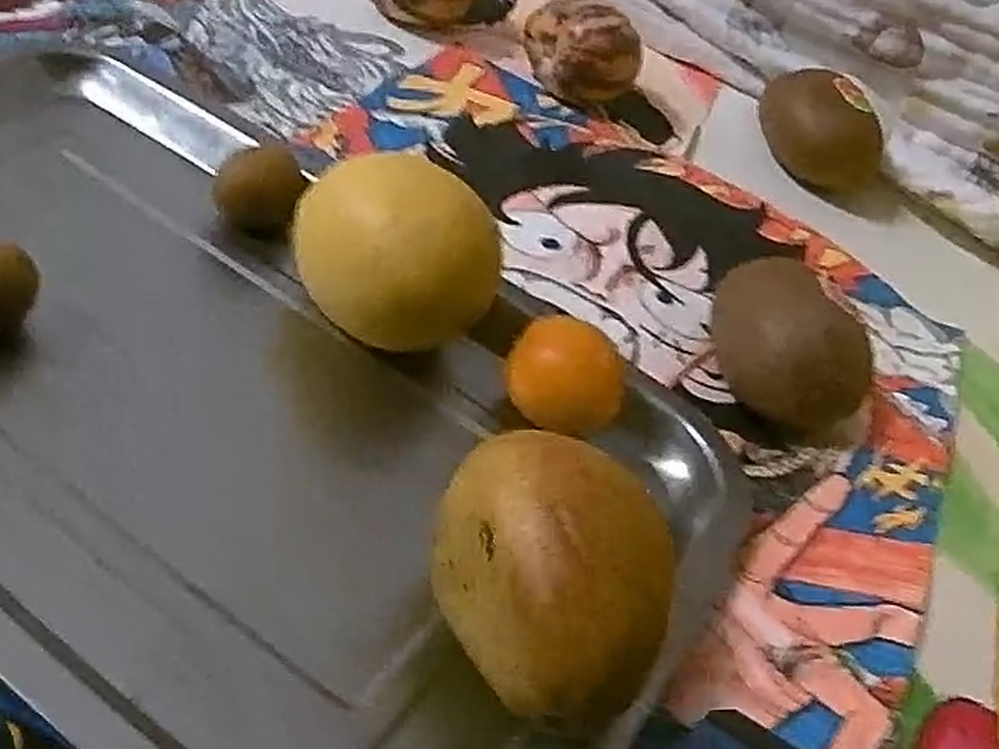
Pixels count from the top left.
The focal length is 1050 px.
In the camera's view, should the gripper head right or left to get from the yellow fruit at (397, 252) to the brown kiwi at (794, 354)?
Right
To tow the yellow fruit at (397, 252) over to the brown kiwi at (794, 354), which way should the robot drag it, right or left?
Right
